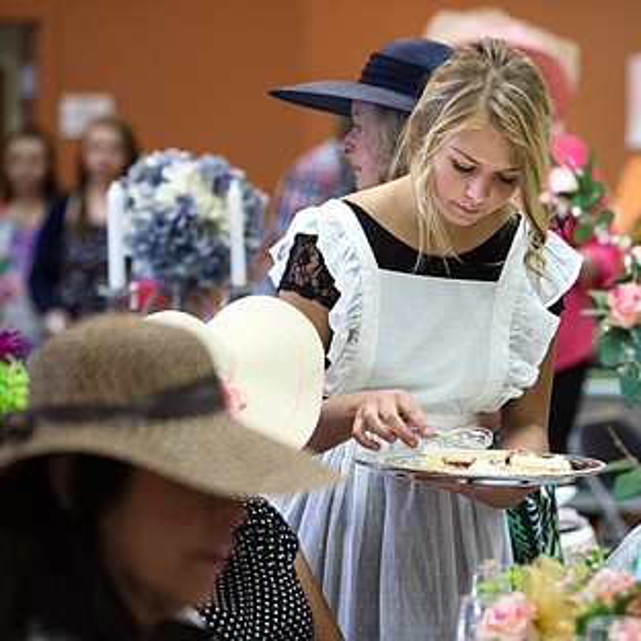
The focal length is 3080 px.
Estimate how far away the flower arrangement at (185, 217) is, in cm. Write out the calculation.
Edges: (124, 217), (264, 217)
Real span ≈ 29.2 cm
Span in the image = 264 − 124 = 140 px
Depth = focal length × real span ÷ span in the image = 3080 × 29.2 ÷ 140 = 642.4 cm
